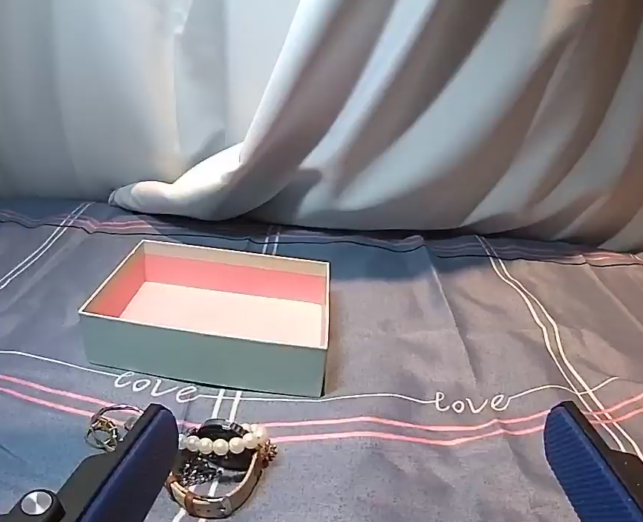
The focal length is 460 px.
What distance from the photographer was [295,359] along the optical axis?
1.101 feet

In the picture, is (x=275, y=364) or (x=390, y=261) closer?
(x=275, y=364)

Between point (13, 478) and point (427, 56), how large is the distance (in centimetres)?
54.0

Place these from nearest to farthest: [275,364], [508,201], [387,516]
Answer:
[387,516] < [275,364] < [508,201]

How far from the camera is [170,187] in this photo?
56.1 cm

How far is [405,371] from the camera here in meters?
0.382

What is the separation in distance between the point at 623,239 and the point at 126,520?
2.839 feet

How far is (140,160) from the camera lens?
0.631 meters

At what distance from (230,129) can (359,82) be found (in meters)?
0.195

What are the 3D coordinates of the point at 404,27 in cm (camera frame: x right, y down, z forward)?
(8.1, -24.1, 42.1)

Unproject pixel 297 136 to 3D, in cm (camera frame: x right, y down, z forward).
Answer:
(-2.8, -13.9, 49.8)

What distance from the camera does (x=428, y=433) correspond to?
0.315 meters

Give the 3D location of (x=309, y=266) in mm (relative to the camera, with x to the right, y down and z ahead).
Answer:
(-12, 5, 467)

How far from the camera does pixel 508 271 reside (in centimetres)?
57.8

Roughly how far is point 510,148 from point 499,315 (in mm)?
228

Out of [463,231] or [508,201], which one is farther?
[463,231]

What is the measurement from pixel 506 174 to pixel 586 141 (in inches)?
5.50

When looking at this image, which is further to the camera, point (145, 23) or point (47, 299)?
point (145, 23)

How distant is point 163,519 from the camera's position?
0.722ft

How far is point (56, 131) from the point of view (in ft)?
1.888

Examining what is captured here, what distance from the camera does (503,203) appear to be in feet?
2.002

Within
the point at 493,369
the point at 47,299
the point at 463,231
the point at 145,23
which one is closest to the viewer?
the point at 493,369

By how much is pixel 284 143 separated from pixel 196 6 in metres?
0.228
